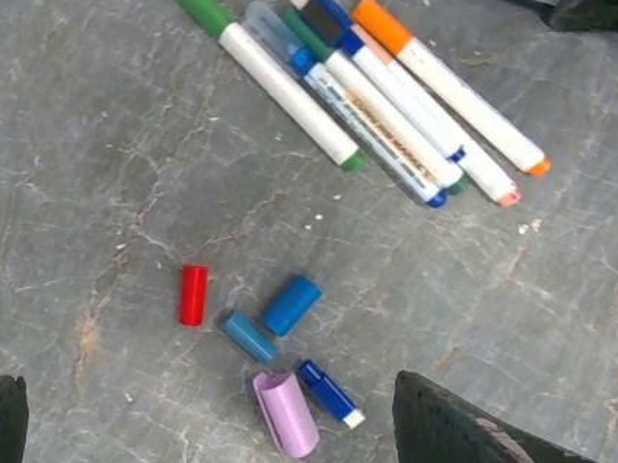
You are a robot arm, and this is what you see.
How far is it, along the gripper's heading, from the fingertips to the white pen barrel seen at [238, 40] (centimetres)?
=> Approximately 20.9 centimetres.
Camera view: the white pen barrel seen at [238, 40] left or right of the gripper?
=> Easy: right.
